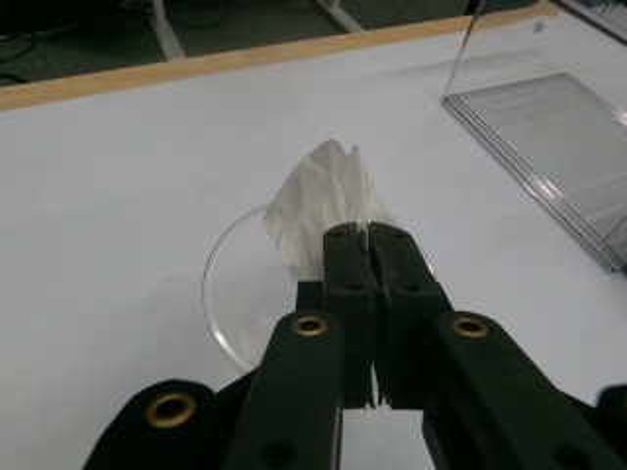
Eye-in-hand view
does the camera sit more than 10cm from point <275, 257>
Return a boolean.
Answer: True
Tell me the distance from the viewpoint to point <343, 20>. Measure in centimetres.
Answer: 178.5cm
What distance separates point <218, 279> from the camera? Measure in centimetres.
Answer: 23.6cm
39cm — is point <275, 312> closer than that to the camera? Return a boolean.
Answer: True
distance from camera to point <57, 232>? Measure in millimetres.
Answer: 246mm
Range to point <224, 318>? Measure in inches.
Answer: 8.7in
